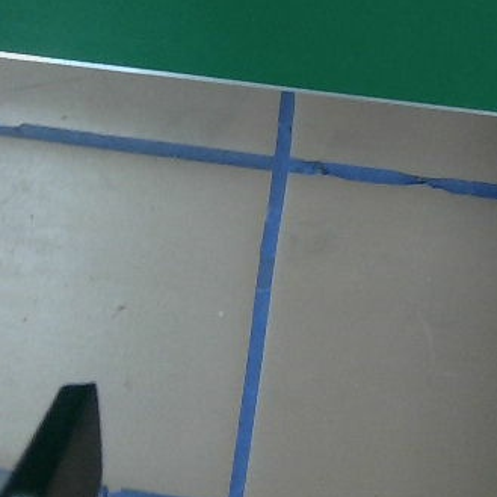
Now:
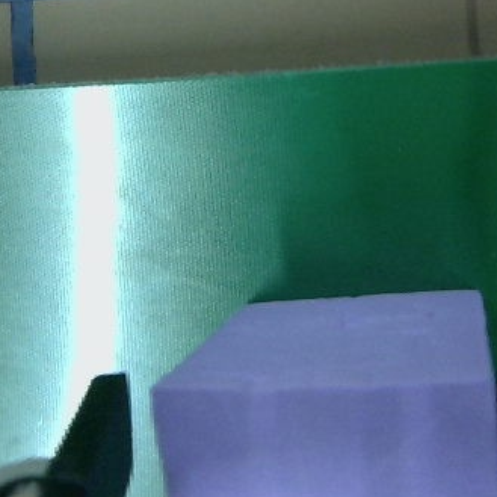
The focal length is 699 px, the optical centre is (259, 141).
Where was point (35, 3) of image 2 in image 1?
out of view
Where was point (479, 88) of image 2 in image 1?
out of view
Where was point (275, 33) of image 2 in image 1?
out of view
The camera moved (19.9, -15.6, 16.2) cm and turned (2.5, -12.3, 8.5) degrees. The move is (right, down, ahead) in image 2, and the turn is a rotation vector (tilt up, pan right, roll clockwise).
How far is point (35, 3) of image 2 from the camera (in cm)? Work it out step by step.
In image 1: out of view, so can't triangulate
Depth ≈ 27.1 cm
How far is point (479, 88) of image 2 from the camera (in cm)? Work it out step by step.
In image 1: out of view, so can't triangulate
Depth ≈ 16.1 cm
